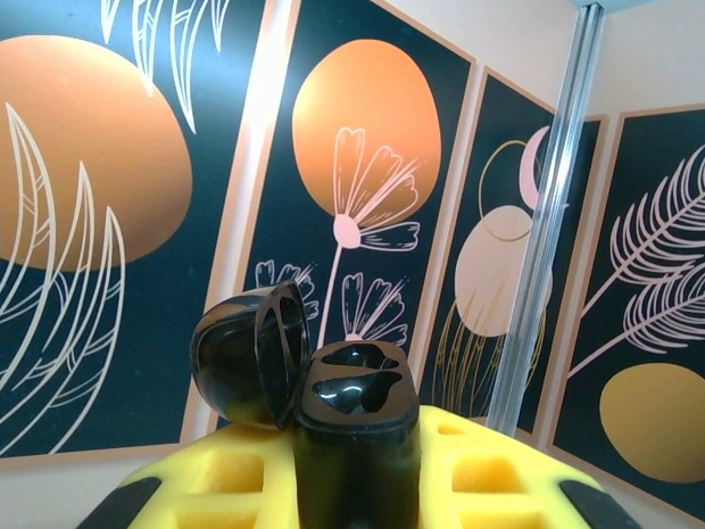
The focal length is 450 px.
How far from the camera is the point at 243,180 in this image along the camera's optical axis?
1.791ft

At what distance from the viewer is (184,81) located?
1.617ft

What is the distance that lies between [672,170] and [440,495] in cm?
86.2

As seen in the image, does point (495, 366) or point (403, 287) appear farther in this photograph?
point (495, 366)

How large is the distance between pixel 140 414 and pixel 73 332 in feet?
0.40

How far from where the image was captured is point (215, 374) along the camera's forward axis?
7.1 centimetres

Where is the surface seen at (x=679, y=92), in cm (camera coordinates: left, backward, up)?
(-54.4, -73.9, 28.5)

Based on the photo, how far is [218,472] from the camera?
0.07 m

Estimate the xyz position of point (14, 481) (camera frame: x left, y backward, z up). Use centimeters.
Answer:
(34.6, -45.6, -22.2)

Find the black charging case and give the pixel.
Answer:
(356, 446)

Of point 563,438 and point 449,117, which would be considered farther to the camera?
point 563,438

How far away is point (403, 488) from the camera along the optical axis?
64 millimetres

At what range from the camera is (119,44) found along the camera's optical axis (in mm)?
453

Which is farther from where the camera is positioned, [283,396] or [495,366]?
[495,366]

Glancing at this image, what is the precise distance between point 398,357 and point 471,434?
2.0cm

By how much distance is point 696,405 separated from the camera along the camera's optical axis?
661 millimetres

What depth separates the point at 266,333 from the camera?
76 mm

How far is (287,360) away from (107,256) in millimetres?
467
